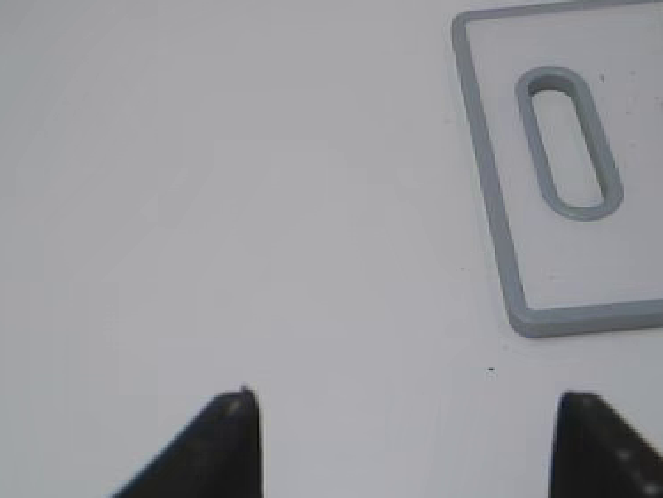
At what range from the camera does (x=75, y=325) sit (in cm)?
42.0

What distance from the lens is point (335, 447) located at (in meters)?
0.36

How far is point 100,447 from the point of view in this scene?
379 mm

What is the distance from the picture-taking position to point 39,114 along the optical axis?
20.27 inches

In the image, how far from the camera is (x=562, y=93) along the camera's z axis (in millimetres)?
474

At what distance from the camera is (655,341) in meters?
0.38

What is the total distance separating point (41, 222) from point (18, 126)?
0.258ft

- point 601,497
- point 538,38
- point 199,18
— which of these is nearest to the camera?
point 601,497

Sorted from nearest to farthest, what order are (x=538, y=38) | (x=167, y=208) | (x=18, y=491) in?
(x=18, y=491), (x=167, y=208), (x=538, y=38)

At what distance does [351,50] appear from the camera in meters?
0.52

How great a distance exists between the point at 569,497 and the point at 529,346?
281mm

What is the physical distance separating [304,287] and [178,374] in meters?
0.07

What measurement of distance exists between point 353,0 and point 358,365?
26.5 centimetres

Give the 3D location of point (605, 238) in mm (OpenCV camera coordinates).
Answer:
(131, -5, 407)

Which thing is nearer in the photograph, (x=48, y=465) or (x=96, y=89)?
(x=48, y=465)

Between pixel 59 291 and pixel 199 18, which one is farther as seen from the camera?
pixel 199 18

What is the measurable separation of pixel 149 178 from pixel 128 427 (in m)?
0.15

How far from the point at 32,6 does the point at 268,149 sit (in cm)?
21.8

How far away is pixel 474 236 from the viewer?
42.3 centimetres

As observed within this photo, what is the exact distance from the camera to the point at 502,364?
14.94 inches

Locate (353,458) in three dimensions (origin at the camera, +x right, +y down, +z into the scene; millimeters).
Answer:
(9, 86, 362)

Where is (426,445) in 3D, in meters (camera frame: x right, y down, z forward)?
(0.039, 0.082, 0.361)
